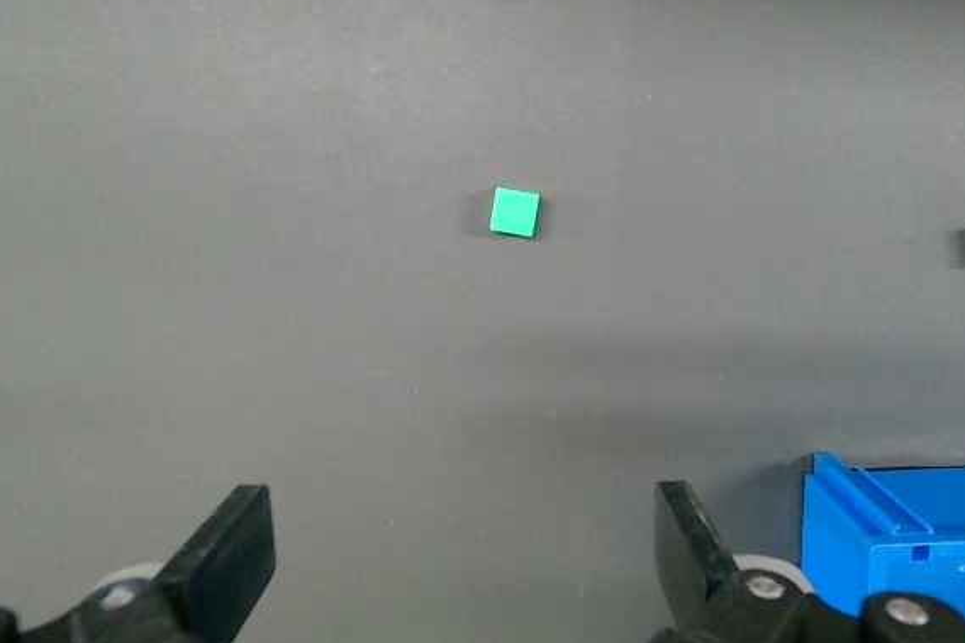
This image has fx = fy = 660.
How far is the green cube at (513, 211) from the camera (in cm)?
52.8
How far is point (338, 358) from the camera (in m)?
0.59
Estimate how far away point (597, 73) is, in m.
0.55
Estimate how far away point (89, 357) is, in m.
0.59
